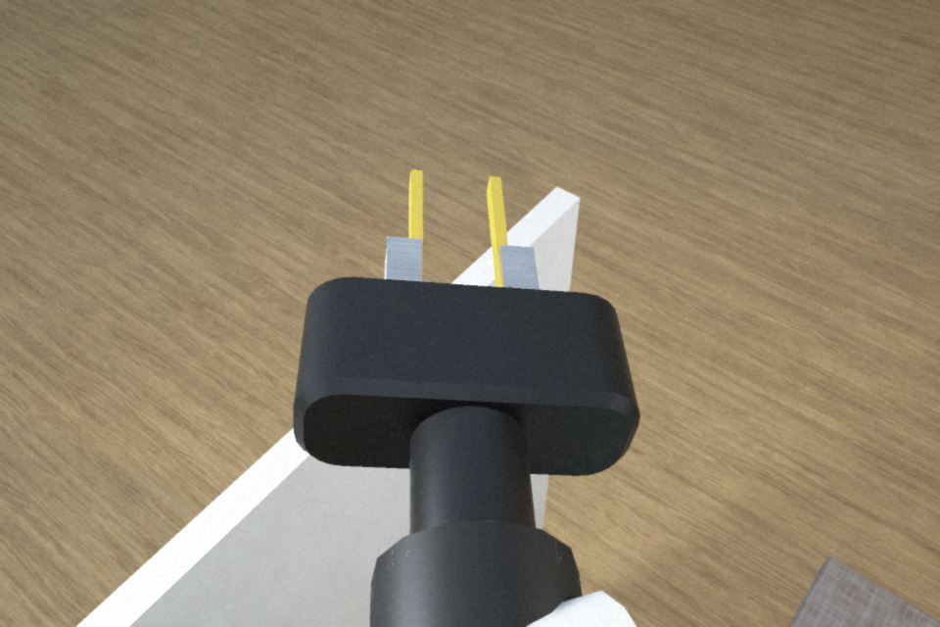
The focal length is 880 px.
Is the point at (855, 368) more in the foreground than the point at (376, 429)?
no
Is the point at (686, 621) more in the foreground than the point at (104, 383)?
yes
Is the point at (503, 280) more in the foreground than the point at (484, 45)?
yes
